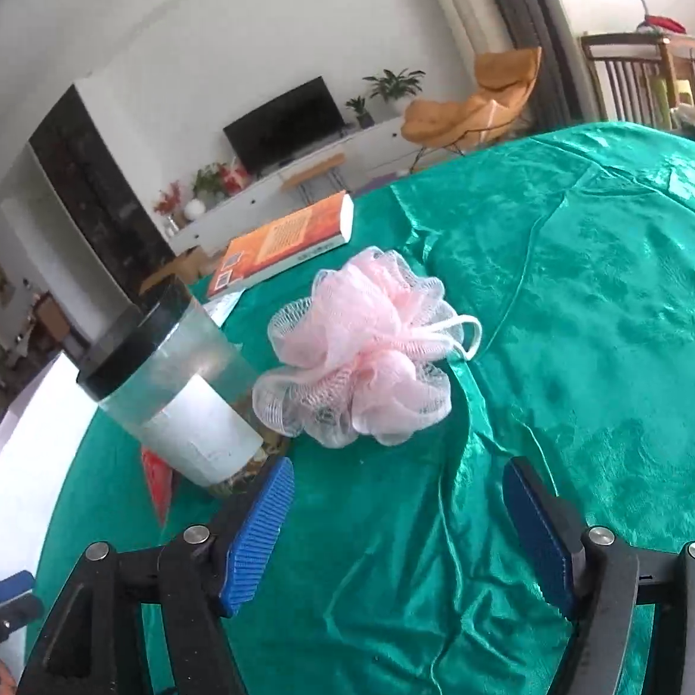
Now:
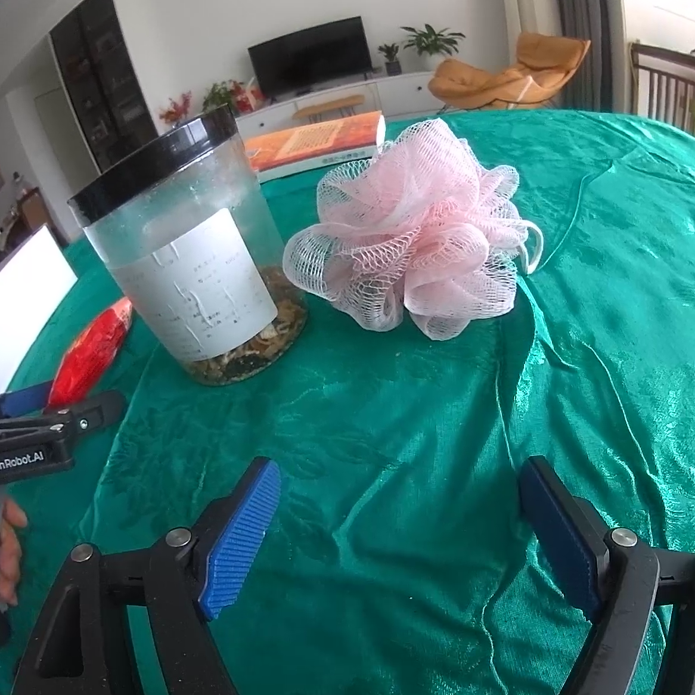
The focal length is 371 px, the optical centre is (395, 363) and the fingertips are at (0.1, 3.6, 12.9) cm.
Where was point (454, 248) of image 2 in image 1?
[386, 375]
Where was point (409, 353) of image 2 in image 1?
[371, 460]
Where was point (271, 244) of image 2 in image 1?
[245, 385]
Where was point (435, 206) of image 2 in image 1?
[363, 342]
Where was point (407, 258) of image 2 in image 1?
[350, 390]
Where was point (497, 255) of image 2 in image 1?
[429, 365]
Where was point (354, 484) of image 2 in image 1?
[334, 574]
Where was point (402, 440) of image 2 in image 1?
[369, 535]
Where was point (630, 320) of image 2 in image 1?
[572, 386]
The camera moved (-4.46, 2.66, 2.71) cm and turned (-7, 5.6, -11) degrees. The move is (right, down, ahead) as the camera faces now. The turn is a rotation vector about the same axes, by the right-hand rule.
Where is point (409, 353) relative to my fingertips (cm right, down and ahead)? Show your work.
Match in image 1: (371, 460)
Lens distortion: small
Without the rotation = (371, 460) rotated by (7, -5.6, 11) degrees = (322, 404)
Shift in x = 322 − 409 = -87 px
Pixels from centre = 322 − 395 = -73 px
Depth = (focal length × move right − pixels from centre × move ahead) ÷ shift = (371 × (-4.46) − (-73) × 2.71) ÷ (-87) = (-1654.66 − (-197.83)) ÷ (-87) = -1456.83 ÷ (-87) = 16.7 cm
Right of the camera = (x − centre x) × depth ÷ focal length = (409 − 395) × 16.7 ÷ 371 = 0.6 cm
Down from the camera = (y − centre y) × depth ÷ focal length = (353 − 363) × 16.7 ÷ 371 = -0.5 cm
Offset = (right, down, depth) − fingertips = (0.6, -0.5, 16.7) − (0.1, 3.6, 12.9) = (0.5, -4.1, 3.8) cm
Is that point where the fingertips would close? no
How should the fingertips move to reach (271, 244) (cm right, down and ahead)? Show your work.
Match in image 1: (245, 385)
Lens distortion: small
Without the rotation = (245, 385) rotated by (7, -5.6, 11) degrees = (203, 306)
Shift in x = 203 − 271 = -68 px
Pixels from centre = 203 − 395 = -192 px
Depth = (focal length × move right − pixels from centre × move ahead) ÷ shift = (371 × (-4.46) − (-192) × 2.71) ÷ (-68) = (-1654.66 − (-520.32)) ÷ (-68) = -1134.34 ÷ (-68) = 16.7 cm
Right of the camera ≈ -6.0 cm
Down from the camera ≈ -5.8 cm
Offset = (right, down, depth) − fingertips = (-6.0, -5.8, 16.7) − (0.1, 3.6, 12.9) = (-6.1, -9.4, 3.8) cm
Is that point where the fingertips would close? no
